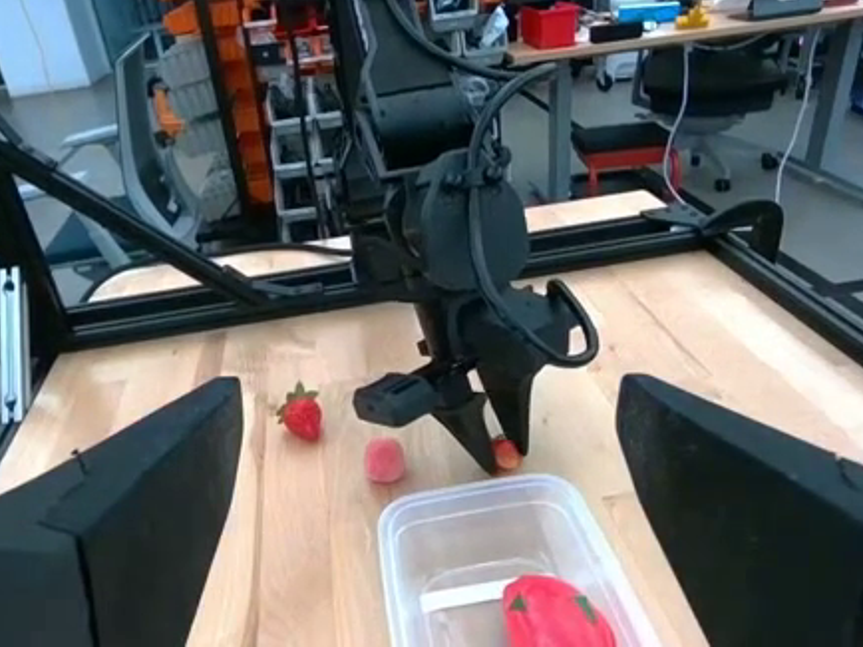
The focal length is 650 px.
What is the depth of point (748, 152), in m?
3.114
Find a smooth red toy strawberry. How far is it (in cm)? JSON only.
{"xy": [299, 415], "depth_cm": 51.4}
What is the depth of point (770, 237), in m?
0.704
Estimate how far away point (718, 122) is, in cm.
267.2
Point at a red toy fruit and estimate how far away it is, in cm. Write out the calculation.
Pixel: (555, 618)
Opposite edges: (506, 611), (599, 611)
Size in pixels = 599 - 506 = 93 px
Physical size: about 4.6 cm
Depth = focal length * physical size / size in pixels = 650 * 4.6 / 93 = 32.2 cm
